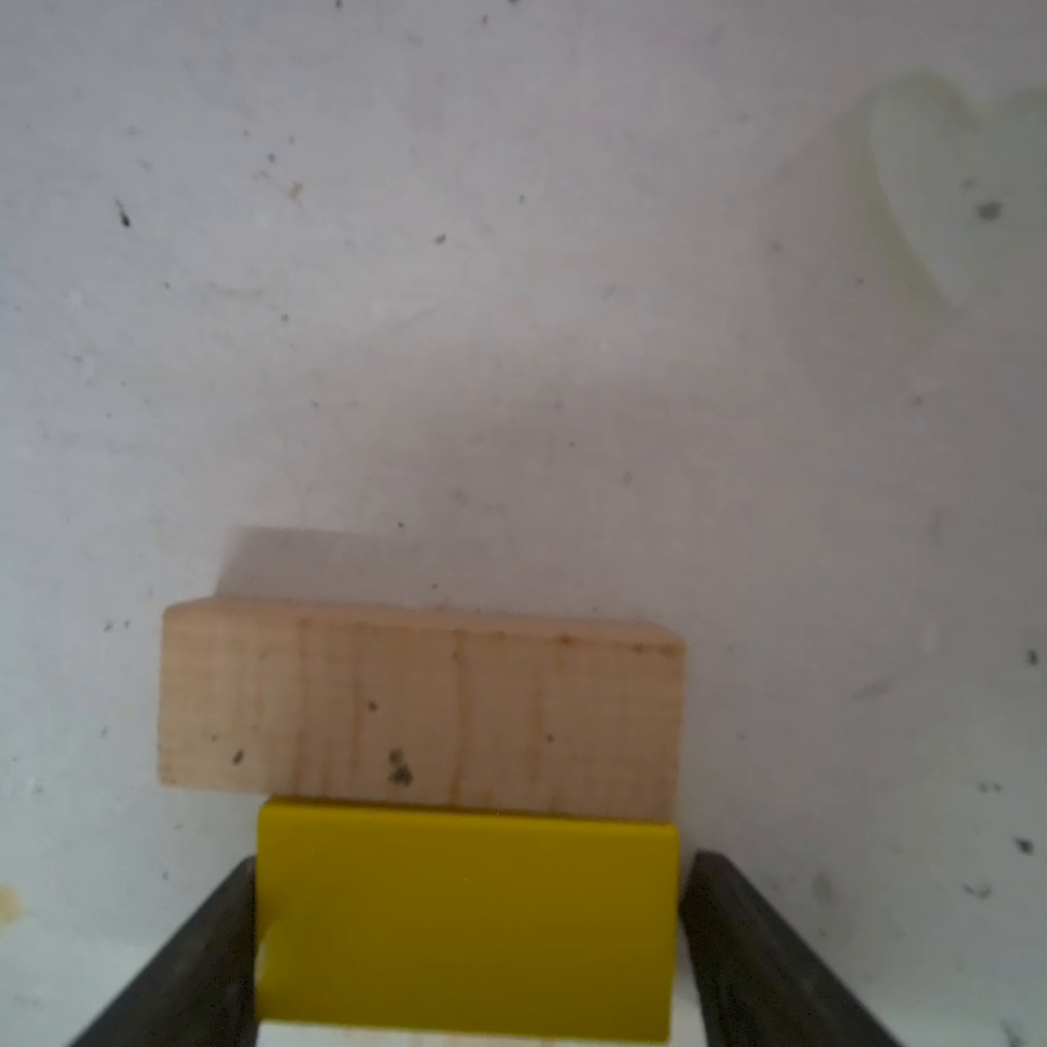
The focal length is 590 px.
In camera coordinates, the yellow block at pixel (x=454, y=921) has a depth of 0.083m.
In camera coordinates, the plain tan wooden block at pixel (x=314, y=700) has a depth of 0.084m.
